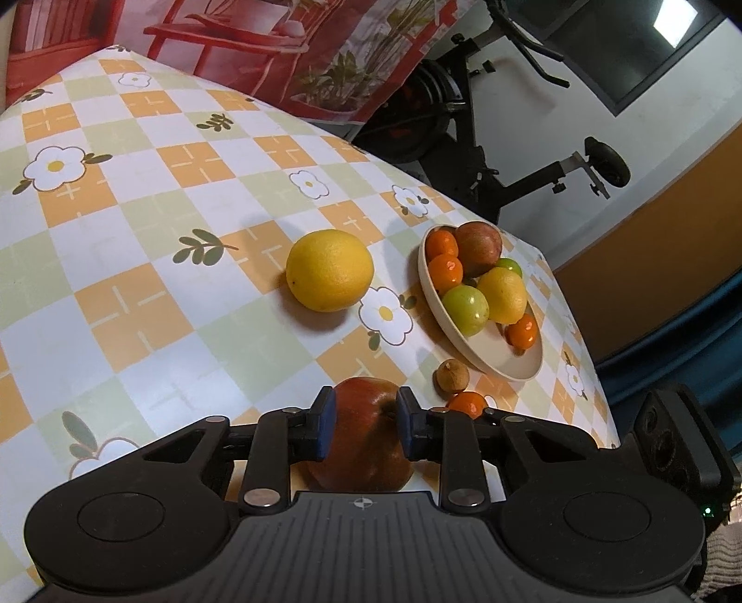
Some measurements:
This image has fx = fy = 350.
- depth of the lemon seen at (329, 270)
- 0.207m from the camera.
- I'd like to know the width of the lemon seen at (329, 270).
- Just about 0.059m.
